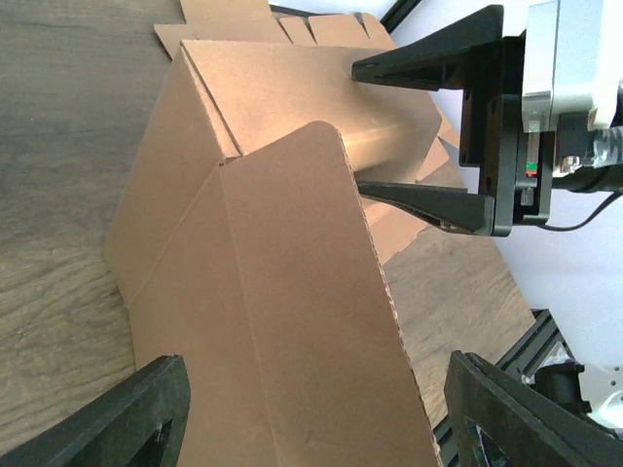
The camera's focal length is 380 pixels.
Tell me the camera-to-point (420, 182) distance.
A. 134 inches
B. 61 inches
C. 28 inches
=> C
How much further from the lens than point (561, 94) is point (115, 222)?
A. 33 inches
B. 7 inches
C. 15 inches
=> B
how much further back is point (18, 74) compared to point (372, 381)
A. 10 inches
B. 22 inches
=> A
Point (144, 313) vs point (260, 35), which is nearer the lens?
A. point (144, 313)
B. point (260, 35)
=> A
